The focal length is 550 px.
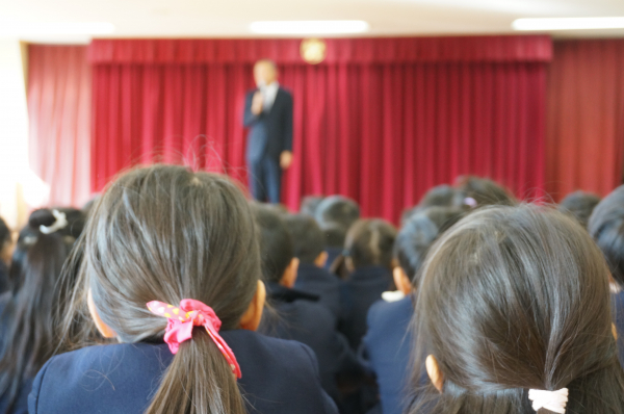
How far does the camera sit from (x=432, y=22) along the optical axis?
468cm

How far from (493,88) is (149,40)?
10.9 ft

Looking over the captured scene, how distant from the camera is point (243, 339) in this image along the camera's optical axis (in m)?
0.78

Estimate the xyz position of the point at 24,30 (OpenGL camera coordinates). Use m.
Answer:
(-2.66, 1.63, -5.09)

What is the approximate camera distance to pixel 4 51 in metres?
5.41

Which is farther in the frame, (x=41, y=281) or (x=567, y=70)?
(x=567, y=70)

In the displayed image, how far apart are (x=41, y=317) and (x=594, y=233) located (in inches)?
47.9

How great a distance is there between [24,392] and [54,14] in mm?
4239

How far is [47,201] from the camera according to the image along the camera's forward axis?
553 centimetres

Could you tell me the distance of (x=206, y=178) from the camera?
83 cm

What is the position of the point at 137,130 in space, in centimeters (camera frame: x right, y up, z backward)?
(-176, 77, -555)

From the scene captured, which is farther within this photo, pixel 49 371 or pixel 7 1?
pixel 7 1

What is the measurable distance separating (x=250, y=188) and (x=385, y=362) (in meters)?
3.51

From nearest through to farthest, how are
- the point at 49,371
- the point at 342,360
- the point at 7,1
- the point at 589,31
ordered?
1. the point at 49,371
2. the point at 342,360
3. the point at 7,1
4. the point at 589,31

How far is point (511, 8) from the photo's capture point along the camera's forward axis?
4.29m

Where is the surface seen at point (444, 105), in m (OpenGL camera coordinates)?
(1.28, 0.98, -5.30)

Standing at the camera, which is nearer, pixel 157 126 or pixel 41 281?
pixel 41 281

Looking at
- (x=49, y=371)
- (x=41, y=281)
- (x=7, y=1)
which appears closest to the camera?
(x=49, y=371)

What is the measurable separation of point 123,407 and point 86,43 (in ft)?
18.2

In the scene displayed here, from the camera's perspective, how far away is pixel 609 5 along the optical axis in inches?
149

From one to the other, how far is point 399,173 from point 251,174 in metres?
1.59

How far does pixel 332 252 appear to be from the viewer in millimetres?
2182

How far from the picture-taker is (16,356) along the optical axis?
111 cm
